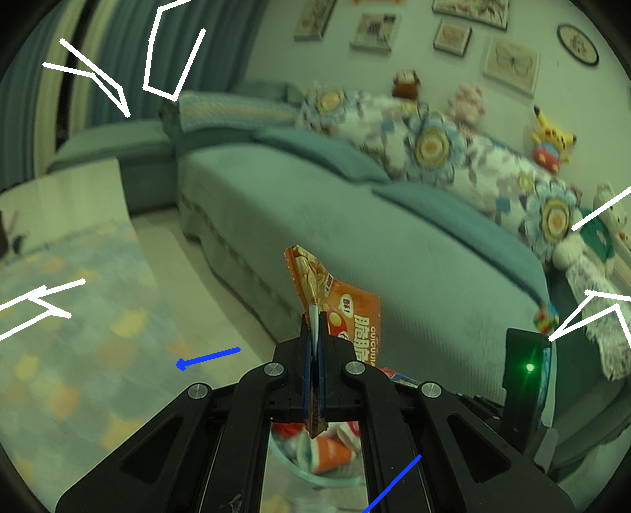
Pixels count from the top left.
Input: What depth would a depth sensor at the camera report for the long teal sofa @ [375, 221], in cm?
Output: 60 centimeters
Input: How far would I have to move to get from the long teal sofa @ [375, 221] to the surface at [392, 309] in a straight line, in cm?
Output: 27 centimeters
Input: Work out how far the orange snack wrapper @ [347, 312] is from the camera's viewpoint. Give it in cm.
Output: 15 centimeters
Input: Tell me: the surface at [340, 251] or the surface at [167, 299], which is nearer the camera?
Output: The surface at [340, 251]
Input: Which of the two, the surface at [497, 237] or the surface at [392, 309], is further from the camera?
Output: The surface at [497, 237]
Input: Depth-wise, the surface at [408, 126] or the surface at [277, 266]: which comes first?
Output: The surface at [277, 266]
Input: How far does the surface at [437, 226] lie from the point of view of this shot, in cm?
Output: 66 centimeters
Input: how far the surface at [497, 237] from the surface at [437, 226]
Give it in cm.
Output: 21 centimeters
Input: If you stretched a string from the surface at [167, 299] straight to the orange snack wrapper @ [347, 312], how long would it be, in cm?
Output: 81 centimeters
